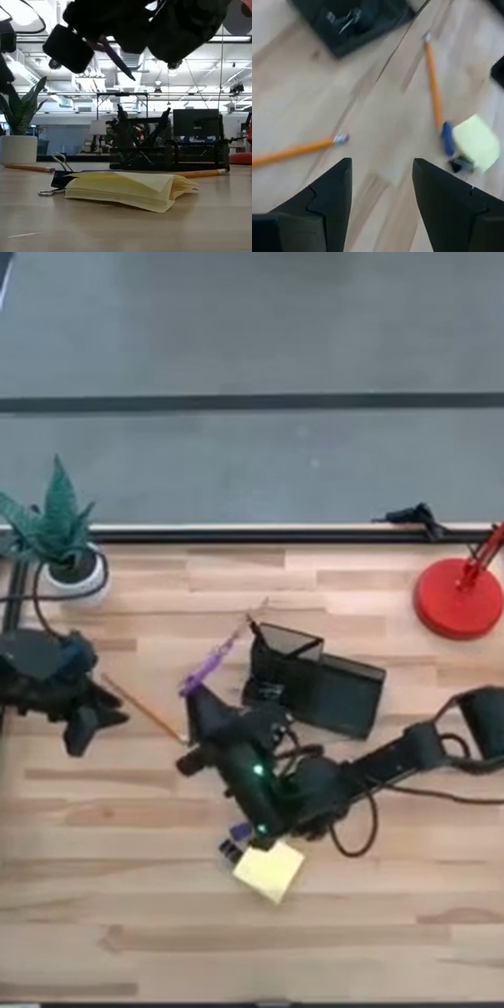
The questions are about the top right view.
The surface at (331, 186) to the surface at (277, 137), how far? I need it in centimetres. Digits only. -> 17
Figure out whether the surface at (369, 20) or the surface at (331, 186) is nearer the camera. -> surface at (331, 186)
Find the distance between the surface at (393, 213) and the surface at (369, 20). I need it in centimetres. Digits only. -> 27
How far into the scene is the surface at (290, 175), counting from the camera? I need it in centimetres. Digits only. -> 22
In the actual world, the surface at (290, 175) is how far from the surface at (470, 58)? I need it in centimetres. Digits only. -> 41
